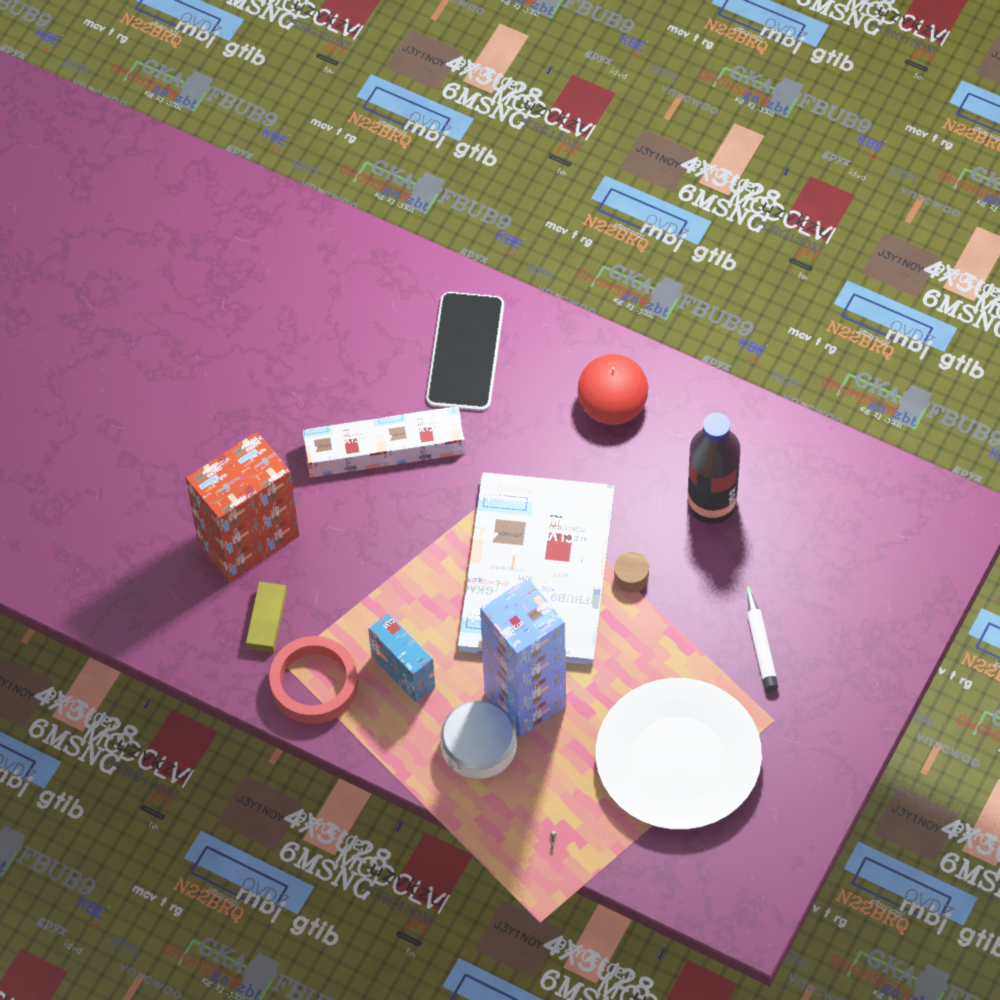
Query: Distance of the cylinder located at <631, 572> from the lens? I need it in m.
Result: 4.38 meters
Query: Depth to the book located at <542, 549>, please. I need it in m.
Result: 4.41 meters
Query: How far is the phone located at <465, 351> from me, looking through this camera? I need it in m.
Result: 4.55 meters
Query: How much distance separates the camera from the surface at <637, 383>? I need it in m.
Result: 4.46 meters
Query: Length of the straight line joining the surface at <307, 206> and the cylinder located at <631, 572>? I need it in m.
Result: 0.65 meters
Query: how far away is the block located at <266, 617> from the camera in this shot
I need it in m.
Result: 4.38 meters
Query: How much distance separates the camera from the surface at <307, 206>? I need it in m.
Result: 4.66 meters
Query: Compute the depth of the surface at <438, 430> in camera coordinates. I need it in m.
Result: 4.47 meters
